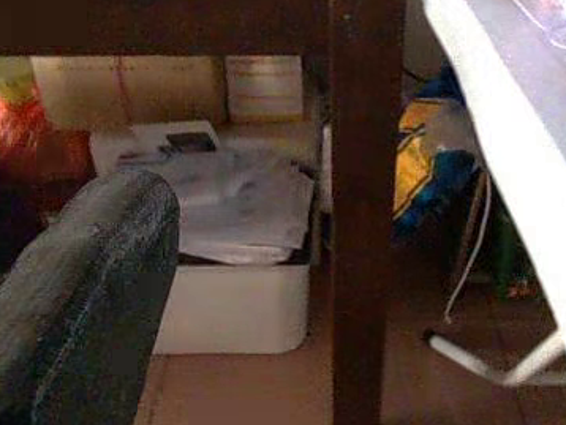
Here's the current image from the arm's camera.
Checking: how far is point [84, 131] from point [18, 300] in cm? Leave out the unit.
115.5

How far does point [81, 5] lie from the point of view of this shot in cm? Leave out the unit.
51.8

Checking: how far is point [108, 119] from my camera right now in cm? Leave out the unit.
112.3

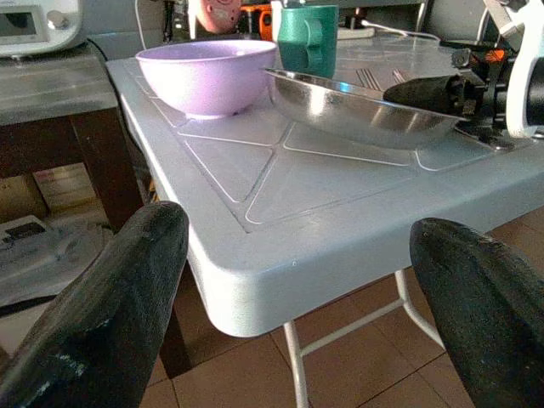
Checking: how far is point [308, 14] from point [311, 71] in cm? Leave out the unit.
5.9

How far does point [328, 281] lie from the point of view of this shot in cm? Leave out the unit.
18.2

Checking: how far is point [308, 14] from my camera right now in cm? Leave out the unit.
37.7

